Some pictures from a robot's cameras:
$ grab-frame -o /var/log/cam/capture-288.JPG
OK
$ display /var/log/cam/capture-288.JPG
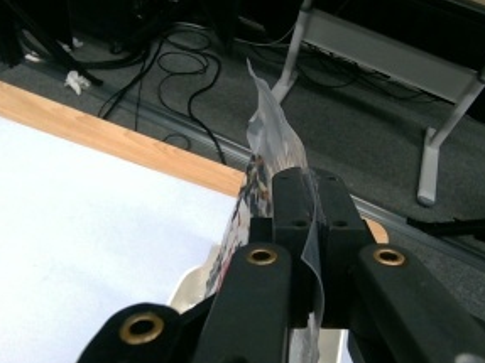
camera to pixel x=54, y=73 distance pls around 4.9 feet
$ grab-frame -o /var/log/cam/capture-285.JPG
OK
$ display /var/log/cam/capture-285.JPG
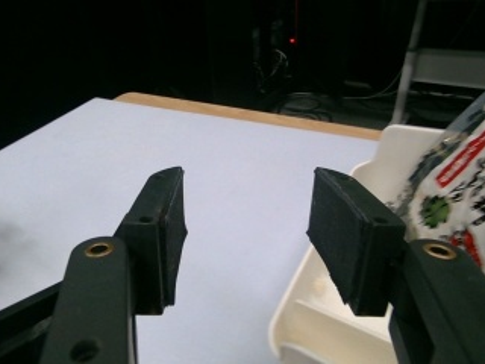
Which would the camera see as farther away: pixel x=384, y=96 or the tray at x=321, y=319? pixel x=384, y=96
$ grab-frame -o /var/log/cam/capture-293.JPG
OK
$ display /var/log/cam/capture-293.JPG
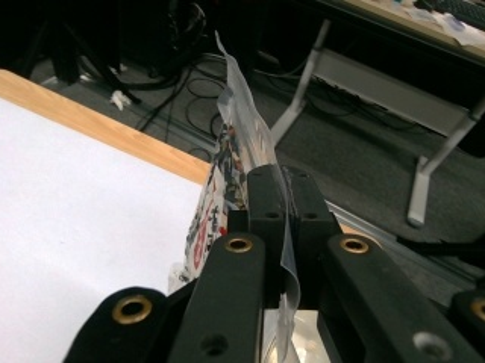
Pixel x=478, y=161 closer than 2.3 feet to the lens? no
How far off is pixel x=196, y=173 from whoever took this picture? around 1.8 feet
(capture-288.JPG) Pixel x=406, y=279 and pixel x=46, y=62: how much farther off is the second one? around 4.8 feet
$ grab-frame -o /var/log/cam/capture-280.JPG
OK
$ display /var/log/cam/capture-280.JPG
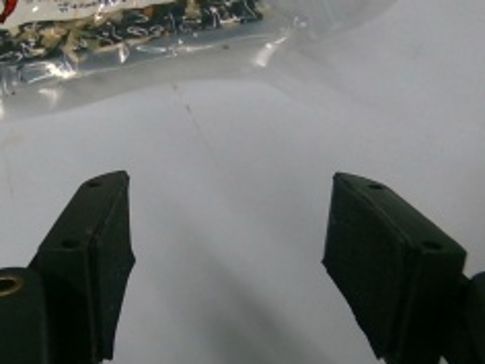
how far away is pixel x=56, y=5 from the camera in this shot around 0.6 feet
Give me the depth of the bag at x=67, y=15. around 0.6 feet
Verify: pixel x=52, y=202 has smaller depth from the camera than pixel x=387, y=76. yes
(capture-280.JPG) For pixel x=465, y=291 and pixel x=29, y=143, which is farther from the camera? pixel x=29, y=143
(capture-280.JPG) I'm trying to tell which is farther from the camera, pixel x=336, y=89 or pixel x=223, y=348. pixel x=336, y=89
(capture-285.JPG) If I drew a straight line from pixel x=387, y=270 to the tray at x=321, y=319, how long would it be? around 0.5 feet
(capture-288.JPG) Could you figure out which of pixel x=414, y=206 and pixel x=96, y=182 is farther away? pixel x=414, y=206
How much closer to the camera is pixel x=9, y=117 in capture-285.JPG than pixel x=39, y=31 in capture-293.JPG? 1.0 feet
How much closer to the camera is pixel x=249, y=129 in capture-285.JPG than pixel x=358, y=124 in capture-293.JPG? 4.1 feet
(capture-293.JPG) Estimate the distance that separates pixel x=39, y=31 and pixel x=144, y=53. around 1.5 feet
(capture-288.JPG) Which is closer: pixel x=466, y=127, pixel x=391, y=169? pixel x=391, y=169
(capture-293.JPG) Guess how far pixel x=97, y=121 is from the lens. around 2.0 feet
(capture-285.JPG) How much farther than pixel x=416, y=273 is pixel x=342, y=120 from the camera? around 5.5 feet
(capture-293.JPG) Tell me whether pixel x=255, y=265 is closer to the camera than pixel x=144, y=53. yes
